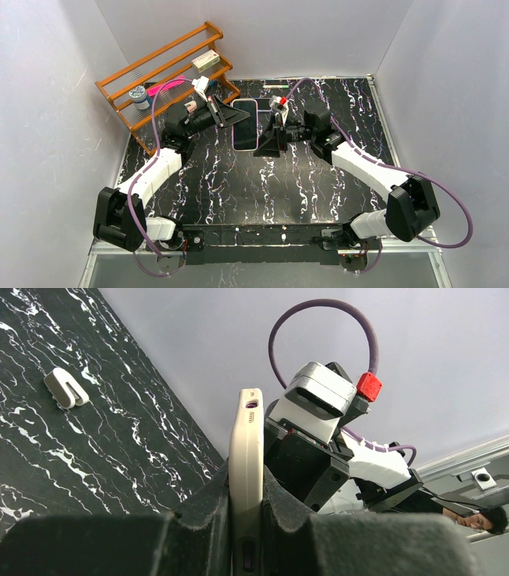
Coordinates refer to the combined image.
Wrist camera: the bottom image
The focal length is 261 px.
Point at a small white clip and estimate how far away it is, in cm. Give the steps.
Location: (66, 388)
Endpoints: (54, 396), (76, 381)
Span in pixels = √((76 - 54)² + (396 - 381)²) = 27 px
Real span ≈ 4.2 cm
Distance = focal length × real span / span in pixels = 261 × 4.2 / 27 = 40.6 cm
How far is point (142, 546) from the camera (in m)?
0.031
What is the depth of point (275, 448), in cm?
22.5
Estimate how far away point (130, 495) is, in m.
0.462
